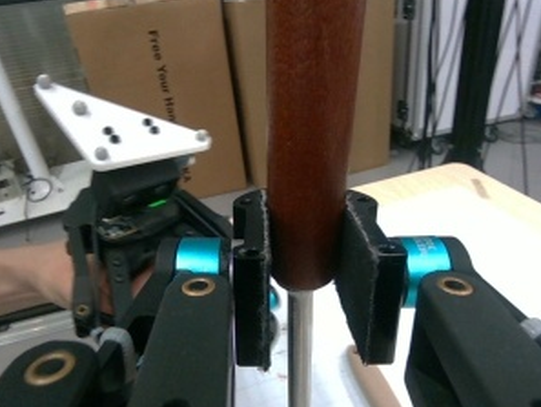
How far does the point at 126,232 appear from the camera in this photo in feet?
0.747

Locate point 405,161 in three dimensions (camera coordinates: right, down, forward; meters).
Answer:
(0.738, -0.229, 2.189)

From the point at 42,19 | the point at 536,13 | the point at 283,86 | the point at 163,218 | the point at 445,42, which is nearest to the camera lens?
the point at 283,86

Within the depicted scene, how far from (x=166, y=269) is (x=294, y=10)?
5.5 cm

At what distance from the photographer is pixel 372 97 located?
196.9cm

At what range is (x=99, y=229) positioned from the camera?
0.225m

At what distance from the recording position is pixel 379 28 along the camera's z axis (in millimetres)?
1826

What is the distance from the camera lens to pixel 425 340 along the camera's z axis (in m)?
0.069

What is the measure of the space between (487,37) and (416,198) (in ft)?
3.040

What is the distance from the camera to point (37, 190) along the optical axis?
211.2 cm

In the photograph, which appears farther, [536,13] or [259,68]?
[536,13]

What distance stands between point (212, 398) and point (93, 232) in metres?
0.202

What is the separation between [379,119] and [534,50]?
0.965m

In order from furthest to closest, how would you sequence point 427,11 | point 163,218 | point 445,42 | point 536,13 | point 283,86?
point 536,13 → point 427,11 → point 445,42 → point 163,218 → point 283,86

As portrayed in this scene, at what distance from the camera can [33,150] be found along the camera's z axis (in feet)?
6.746

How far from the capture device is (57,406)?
45 mm

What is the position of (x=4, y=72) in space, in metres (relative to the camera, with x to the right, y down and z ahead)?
(-1.260, -0.622, 1.837)

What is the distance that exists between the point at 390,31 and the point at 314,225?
6.582ft

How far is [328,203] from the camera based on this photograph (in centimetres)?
9.1

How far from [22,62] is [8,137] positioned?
458 millimetres

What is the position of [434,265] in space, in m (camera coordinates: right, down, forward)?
(0.031, 0.012, 0.075)

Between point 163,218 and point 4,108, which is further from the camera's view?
point 4,108
